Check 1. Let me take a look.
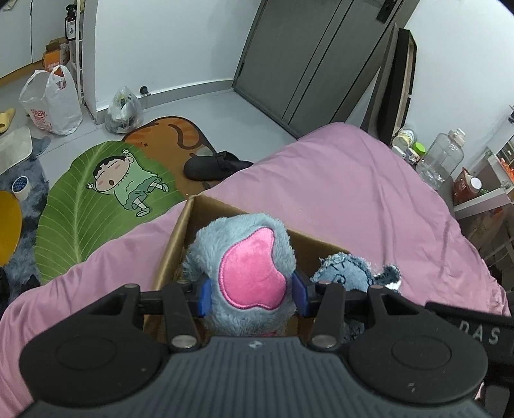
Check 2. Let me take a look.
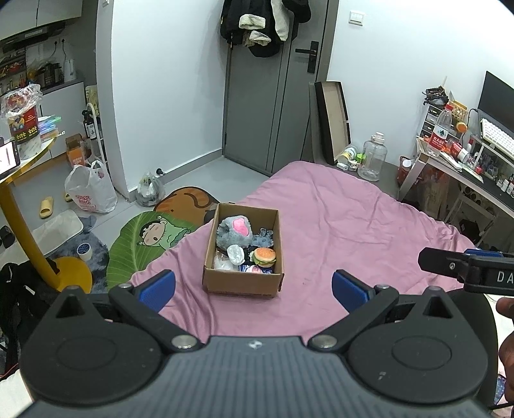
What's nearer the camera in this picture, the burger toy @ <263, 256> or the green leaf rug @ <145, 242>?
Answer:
the burger toy
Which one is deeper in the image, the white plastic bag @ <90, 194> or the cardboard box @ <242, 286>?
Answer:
the white plastic bag
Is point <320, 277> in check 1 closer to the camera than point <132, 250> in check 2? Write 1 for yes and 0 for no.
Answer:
1
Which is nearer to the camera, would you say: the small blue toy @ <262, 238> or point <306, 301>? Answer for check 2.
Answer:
point <306, 301>
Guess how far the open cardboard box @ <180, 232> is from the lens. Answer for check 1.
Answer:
about 17.0 centimetres
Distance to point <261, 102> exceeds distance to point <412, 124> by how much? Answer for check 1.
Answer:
about 52.3 centimetres
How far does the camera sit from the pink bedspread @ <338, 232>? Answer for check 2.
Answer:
about 67.2 centimetres
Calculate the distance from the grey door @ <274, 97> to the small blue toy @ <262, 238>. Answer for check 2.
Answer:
about 122.9 centimetres
